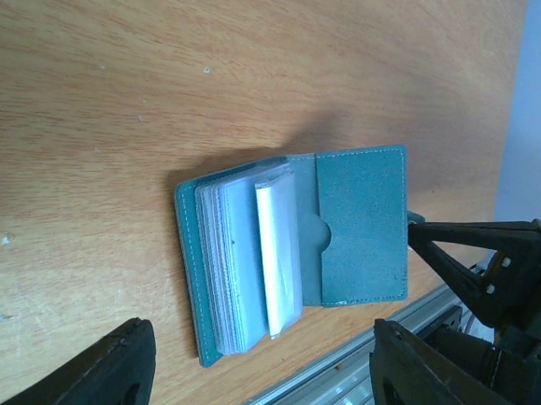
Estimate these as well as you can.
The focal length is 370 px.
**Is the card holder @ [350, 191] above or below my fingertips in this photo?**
Above

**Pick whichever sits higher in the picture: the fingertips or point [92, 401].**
The fingertips

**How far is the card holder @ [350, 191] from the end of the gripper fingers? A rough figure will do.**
About 12 centimetres

